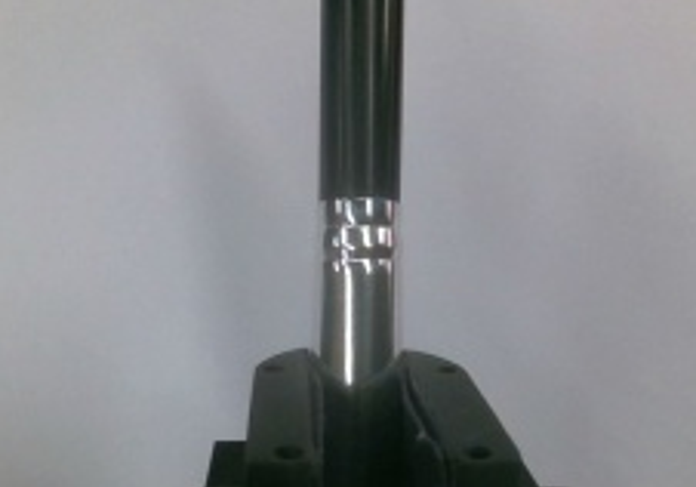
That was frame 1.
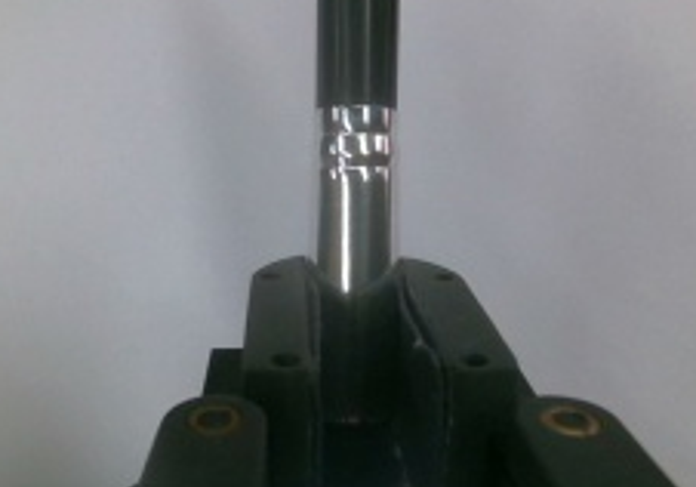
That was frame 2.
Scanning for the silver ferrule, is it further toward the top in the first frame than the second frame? No
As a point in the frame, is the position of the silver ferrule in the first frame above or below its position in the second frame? Below
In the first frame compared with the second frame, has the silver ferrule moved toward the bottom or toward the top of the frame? Toward the bottom
